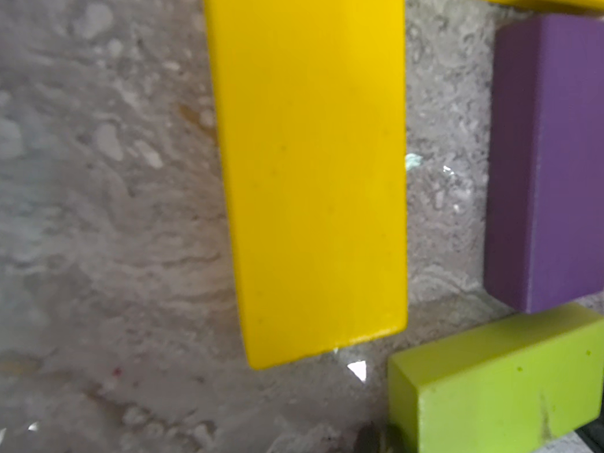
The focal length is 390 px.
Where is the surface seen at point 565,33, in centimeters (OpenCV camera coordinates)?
(5.3, -3.6, 6.9)

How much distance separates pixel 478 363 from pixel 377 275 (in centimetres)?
3.5

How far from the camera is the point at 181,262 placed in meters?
0.076

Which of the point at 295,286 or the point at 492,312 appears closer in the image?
the point at 295,286

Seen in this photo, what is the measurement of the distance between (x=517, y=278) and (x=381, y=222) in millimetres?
40

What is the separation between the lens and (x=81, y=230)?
0.235 feet

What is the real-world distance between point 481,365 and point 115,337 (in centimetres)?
7.3

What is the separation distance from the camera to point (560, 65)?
70 mm

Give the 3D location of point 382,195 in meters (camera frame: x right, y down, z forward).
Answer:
(0.014, -0.005, 0.067)

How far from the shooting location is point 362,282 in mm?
69

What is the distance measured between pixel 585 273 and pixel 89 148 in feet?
0.345

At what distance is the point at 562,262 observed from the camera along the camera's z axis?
0.266ft

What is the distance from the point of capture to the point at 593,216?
8.1 cm

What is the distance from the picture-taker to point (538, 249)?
0.078 m

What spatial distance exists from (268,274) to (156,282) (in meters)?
0.023

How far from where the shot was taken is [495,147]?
0.278 feet

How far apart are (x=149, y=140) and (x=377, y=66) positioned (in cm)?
4.0

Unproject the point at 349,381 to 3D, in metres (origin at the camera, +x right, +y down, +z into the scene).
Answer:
(0.012, 0.034, 0.090)

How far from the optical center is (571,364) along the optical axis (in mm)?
89

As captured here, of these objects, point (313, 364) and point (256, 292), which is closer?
point (256, 292)
